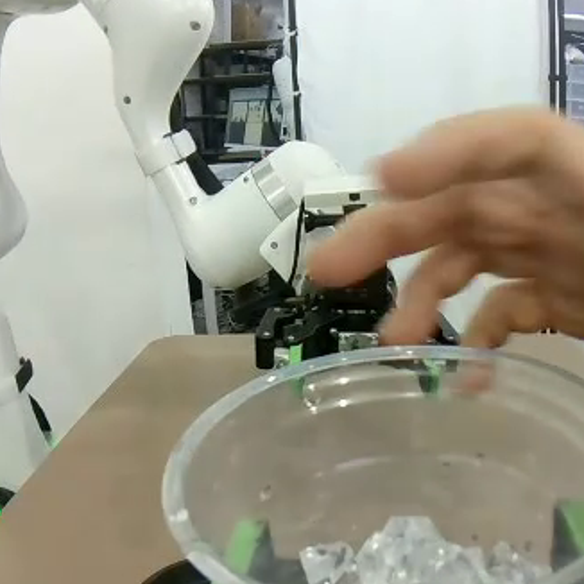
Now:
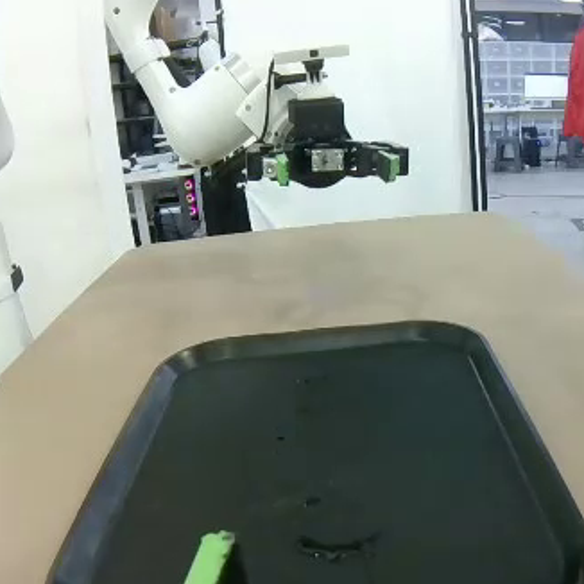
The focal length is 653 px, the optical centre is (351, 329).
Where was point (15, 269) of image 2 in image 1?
[22, 365]
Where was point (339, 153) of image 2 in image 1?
[372, 338]
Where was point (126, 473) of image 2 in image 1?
out of view
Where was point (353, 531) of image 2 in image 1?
out of view
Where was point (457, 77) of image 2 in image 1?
hidden
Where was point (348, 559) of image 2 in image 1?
out of view
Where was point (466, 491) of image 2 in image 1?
out of view
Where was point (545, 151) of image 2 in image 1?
out of view
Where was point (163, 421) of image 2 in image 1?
out of view
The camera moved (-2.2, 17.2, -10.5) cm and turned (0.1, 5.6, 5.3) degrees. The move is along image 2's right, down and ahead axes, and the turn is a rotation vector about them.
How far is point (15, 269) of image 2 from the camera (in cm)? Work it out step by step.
In image 1: (22, 365)
Lens distortion: too large to triangulate
Depth by eye: about 82.3 cm
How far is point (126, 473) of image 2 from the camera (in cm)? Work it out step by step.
In image 1: out of view, so can't triangulate
Depth by eye: about 36.1 cm
